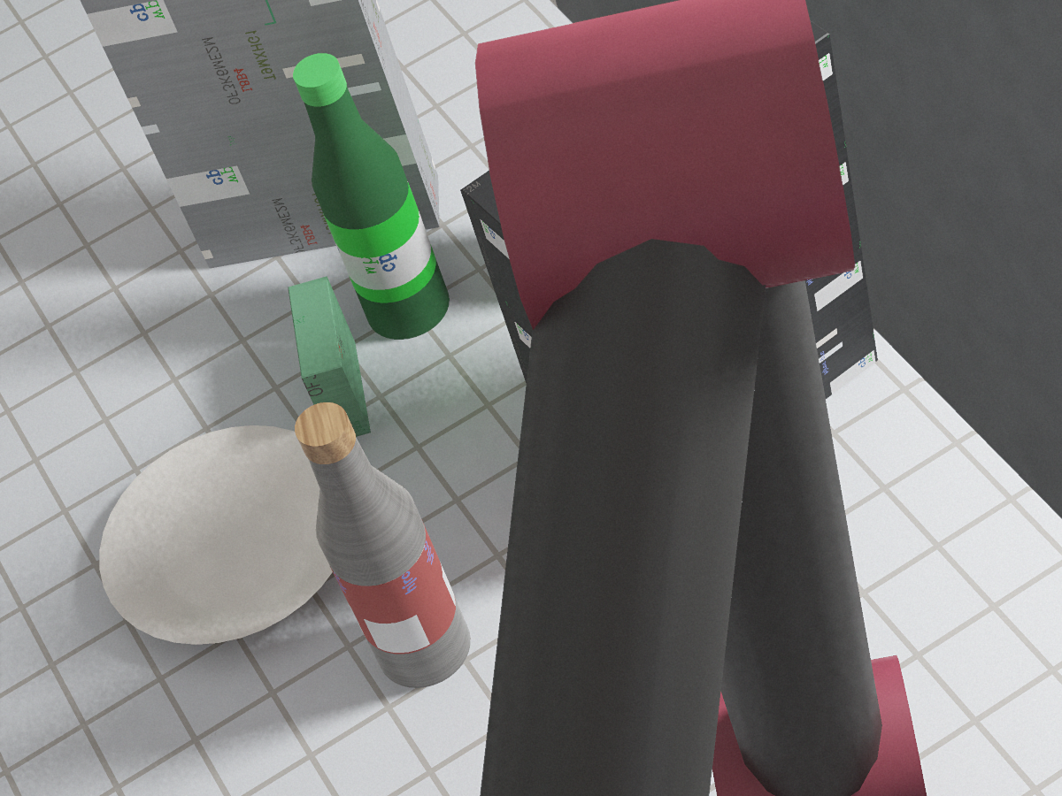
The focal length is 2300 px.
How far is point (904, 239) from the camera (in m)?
2.175
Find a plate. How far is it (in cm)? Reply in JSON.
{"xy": [216, 538], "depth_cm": 151.5}
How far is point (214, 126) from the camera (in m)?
1.564
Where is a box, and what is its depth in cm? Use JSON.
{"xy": [327, 351], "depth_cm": 150.2}
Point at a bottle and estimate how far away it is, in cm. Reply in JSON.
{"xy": [381, 556], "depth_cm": 130.7}
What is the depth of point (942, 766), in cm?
130.7
